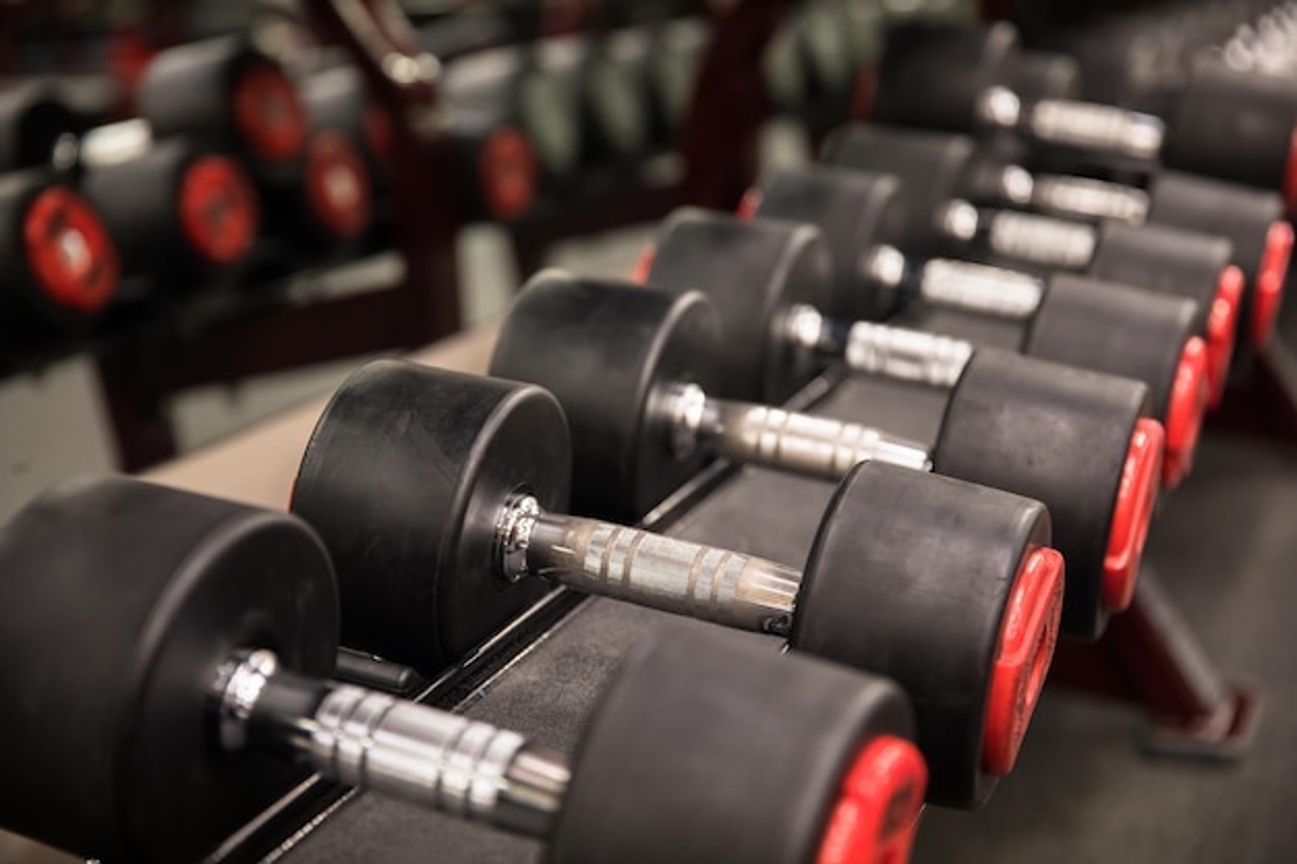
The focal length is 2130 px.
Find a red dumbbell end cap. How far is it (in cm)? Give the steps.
Pixel: (1022, 657)
Endpoints: (993, 775), (1047, 548)
Size in pixels = √((1047 - 993)² + (775 - 548)²) = 233 px
Actual size ≈ 9.0 cm
Depth = focal length · actual size / size in pixels = 2130 · 9.0 / 233 = 82.3 cm
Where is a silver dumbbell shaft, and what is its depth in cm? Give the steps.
Pixel: (394, 746)
Endpoints: (216, 688), (560, 800)
Size in pixels = √((560 - 216)² + (800 - 688)²) = 362 px
Actual size ≈ 13.1 cm
Depth = focal length · actual size / size in pixels = 2130 · 13.1 / 362 = 77.1 cm
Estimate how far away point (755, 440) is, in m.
1.007
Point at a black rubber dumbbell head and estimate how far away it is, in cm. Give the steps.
Pixel: (939, 608)
Endpoints: (873, 463), (1005, 769)
Size in pixels = √((1005 - 873)² + (769 - 463)²) = 333 px
Actual size ≈ 12.8 cm
Depth = focal length · actual size / size in pixels = 2130 · 12.8 / 333 = 81.9 cm
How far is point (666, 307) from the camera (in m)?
0.986
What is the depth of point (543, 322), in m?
0.994
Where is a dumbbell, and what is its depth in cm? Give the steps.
Pixel: (504, 541)
Endpoints: (299, 473), (1051, 641)
Size in pixels = √((1051 - 299)² + (641 - 473)²) = 771 px
Actual size ≈ 31.2 cm
Depth = focal length · actual size / size in pixels = 2130 · 31.2 / 771 = 86.2 cm
